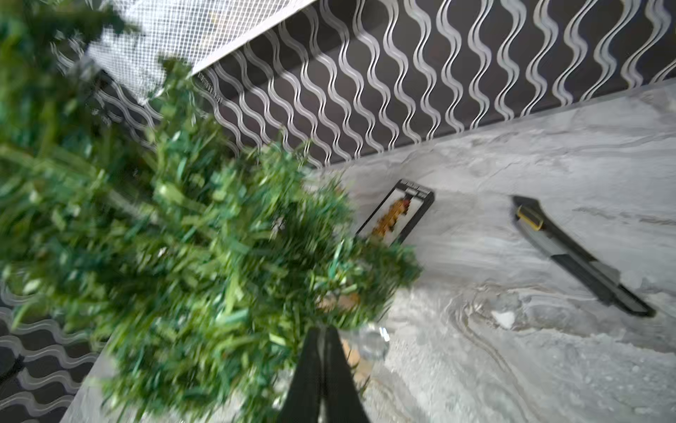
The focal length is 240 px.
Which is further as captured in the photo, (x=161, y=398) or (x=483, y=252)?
(x=483, y=252)

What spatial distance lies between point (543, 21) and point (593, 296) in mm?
354

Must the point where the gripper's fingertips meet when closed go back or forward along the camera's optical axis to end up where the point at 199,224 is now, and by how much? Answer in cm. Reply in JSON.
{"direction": "forward", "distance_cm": 4.4}

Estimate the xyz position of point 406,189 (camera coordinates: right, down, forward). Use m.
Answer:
(0.137, -0.030, 0.417)

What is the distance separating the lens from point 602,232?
0.913ft

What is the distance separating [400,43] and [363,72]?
0.076m

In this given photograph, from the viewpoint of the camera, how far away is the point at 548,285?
0.272m

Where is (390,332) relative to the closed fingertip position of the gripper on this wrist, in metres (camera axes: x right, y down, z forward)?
(0.083, 0.106, 0.222)

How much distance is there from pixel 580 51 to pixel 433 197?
0.294m

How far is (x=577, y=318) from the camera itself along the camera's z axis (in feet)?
0.810

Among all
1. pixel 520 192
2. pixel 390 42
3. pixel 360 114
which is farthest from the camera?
pixel 360 114

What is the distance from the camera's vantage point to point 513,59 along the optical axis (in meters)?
0.385

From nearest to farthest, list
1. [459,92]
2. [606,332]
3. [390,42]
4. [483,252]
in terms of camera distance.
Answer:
[606,332]
[483,252]
[390,42]
[459,92]

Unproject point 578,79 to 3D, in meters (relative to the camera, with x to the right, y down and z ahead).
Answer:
(0.411, -0.195, 0.387)

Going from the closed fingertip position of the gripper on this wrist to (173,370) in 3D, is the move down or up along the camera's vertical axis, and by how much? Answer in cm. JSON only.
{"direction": "down", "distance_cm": 4.1}

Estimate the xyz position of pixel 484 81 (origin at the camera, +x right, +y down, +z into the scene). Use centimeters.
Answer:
(27.6, -20.8, 41.7)

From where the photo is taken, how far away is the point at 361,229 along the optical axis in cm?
41.2

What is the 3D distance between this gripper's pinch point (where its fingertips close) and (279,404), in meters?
0.091

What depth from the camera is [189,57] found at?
33.5 cm

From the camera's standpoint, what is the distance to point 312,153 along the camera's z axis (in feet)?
2.022

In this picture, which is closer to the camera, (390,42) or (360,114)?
(390,42)

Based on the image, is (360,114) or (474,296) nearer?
(474,296)

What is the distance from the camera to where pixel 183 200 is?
0.139m

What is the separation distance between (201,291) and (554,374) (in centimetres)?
33.0

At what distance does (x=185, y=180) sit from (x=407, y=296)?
30.6 centimetres

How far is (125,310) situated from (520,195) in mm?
438

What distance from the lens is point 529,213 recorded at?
0.993 ft
